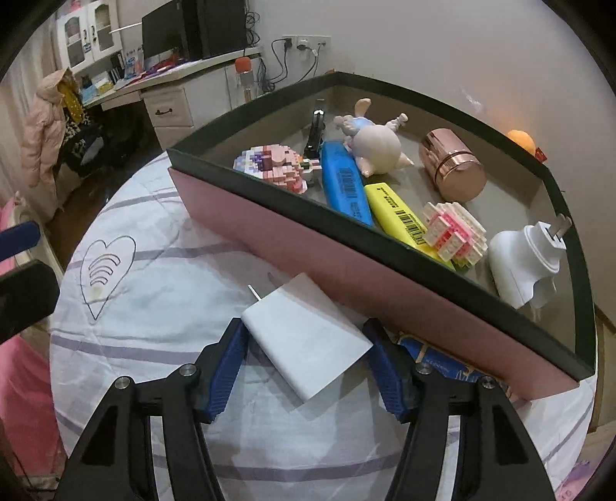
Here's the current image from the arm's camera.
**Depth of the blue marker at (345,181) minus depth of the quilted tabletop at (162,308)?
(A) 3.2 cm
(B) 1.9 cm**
(A)

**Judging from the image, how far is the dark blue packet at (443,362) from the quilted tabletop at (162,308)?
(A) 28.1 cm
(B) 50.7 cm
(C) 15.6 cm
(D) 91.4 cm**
(C)

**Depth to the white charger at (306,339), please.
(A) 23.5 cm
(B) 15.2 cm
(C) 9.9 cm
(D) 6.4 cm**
(C)

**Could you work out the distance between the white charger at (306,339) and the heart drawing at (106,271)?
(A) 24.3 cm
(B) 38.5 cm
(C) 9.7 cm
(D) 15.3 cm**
(D)

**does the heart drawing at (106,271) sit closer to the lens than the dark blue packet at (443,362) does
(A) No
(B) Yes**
(A)

